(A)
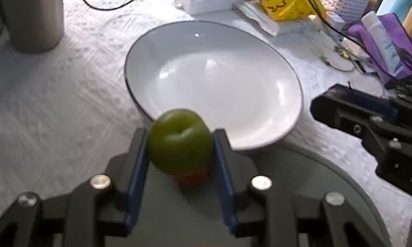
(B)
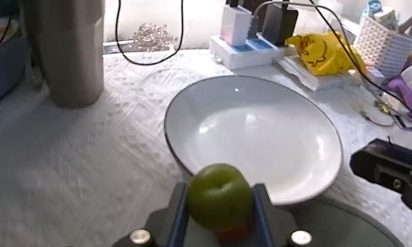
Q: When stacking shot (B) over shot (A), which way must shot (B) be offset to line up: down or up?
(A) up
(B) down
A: A
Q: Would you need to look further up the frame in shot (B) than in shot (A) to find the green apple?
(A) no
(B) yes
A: A
